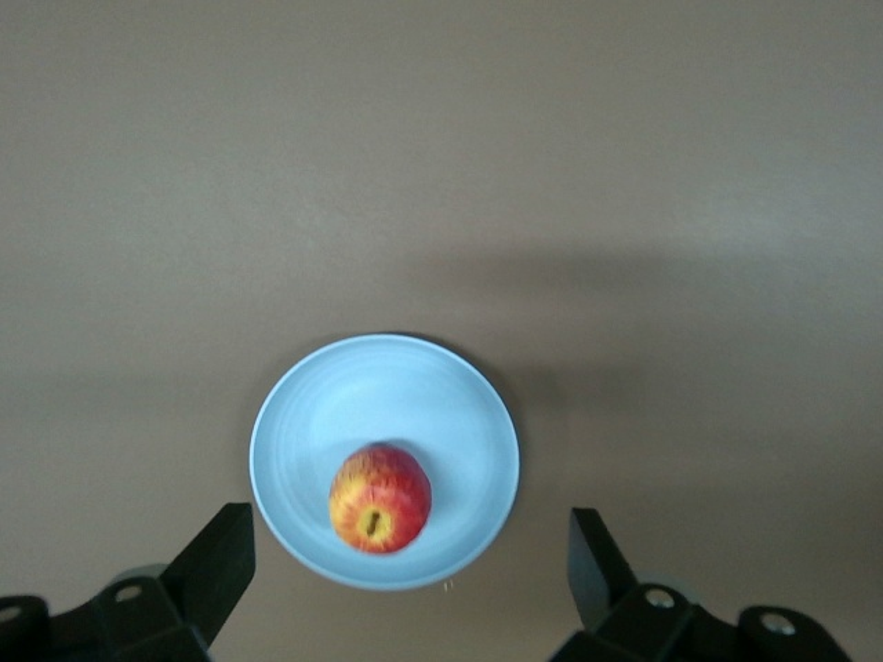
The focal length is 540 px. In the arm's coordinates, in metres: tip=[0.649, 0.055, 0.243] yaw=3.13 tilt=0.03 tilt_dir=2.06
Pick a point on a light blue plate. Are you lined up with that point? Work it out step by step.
Light blue plate: at (400, 389)
Spot straight below the gripper: (427, 382)
Offset right in the picture ≈ -0.020 m
Offset up in the picture ≈ -0.005 m
Picture right, in the arm's axes = (cos(yaw), sin(yaw)) = (cos(3.13), sin(3.13)) = (-1.000, 0.012)
Picture up, in the arm's axes = (-sin(yaw), cos(yaw)) = (-0.012, -1.000)
Move = offset right × picture right + offset up × picture up = -0.020 × (-1.000, 0.012) + (-0.005) × (-0.012, -1.000) = (0.020, 0.005) m
Goal = tip + move = (0.649, 0.055) + (0.020, 0.005) = (0.669, 0.060) m
Length of the move = √(0.020² + 0.005²) = 0.021 m
Lined up (within 0.02 m)? 0.021 ≥ 0.02, so no
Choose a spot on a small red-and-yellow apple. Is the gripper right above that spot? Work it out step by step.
Small red-and-yellow apple: at (381, 493)
Spot straight below the gripper: (427, 382)
Offset right in the picture ≈ -0.031 m
Offset up in the picture ≈ -0.064 m
Picture right, in the arm's axes = (cos(yaw), sin(yaw)) = (cos(3.13), sin(3.13)) = (-1.000, 0.012)
Picture up, in the arm's axes = (-sin(yaw), cos(yaw)) = (-0.012, -1.000)
Move = offset right × picture right + offset up × picture up = -0.031 × (-1.000, 0.012) + (-0.064) × (-0.012, -1.000) = (0.032, 0.064) m
Goal = tip + move = (0.649, 0.055) + (0.032, 0.064) = (0.681, 0.119) m
Length of the move = √(0.032² + 0.064²) = 0.072 m
Lined up (within 0.02 m)? 0.072 ≥ 0.02, so no
